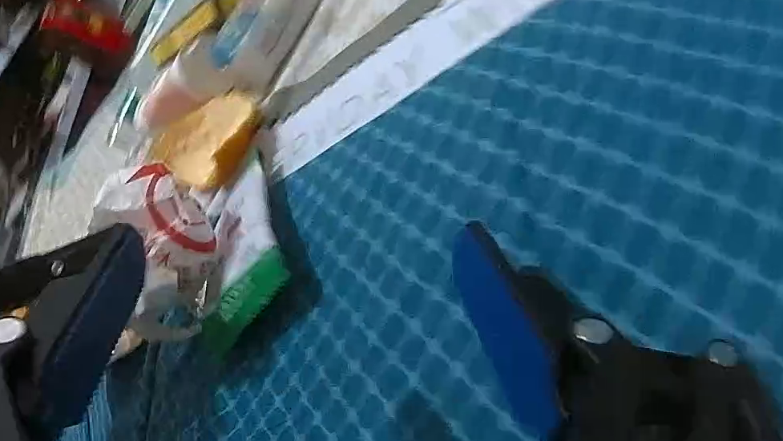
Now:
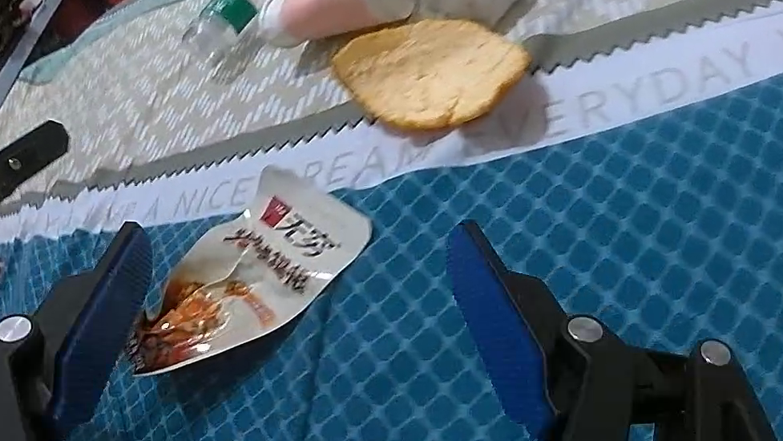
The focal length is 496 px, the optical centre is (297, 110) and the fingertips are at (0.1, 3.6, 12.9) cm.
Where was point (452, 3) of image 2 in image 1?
[229, 79]
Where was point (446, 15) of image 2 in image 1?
[228, 91]
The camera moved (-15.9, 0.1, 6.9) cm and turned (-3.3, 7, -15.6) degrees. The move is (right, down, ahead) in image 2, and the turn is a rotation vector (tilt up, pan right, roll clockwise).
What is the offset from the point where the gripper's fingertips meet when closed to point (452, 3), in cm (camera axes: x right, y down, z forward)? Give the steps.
Same point in image 1: (229, 79)
Lens distortion: small
With the camera's turn undone = (229, 79) rotated by (3.3, -7, 15.6) degrees = (181, 23)
Parallax in x = 181 − 452 = -271 px
Pixels from centre = 181 − 297 = -116 px
Depth = (focal length × move right − pixels from centre × move ahead) / parallax = (496 × (-15.9) − (-116) × 6.9) / (-271) = (-7886.4 − (-800.4)) / (-271) = -7086 / (-271) = 26.1 cm
Right of the camera ≈ 8.6 cm
Down from the camera ≈ -6.0 cm
From the fingertips = (right, down, depth) − fingertips = (8.6, -6.0, 26.1) − (0.1, 3.6, 12.9) = (8.5, -9.6, 13.2) cm
Between the fingers? no
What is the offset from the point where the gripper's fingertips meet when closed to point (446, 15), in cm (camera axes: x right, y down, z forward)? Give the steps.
Same point in image 1: (228, 91)
Lens distortion: small
With the camera's turn undone = (228, 91) rotated by (3.3, -7, 15.6) degrees = (177, 35)
Parallax in x = 177 − 446 = -269 px
Pixels from centre = 177 − 297 = -120 px
Depth = (focal length × move right − pixels from centre × move ahead) / parallax = (496 × (-15.9) − (-120) × 6.9) / (-269) = (-7886.4 − (-828)) / (-269) = -7058.4 / (-269) = 26.2 cm
Right of the camera ≈ 8.3 cm
Down from the camera ≈ -5.3 cm
From the fingertips = (right, down, depth) − fingertips = (8.3, -5.3, 26.2) − (0.1, 3.6, 12.9) = (8.2, -8.9, 13.3) cm
Between the fingers? no
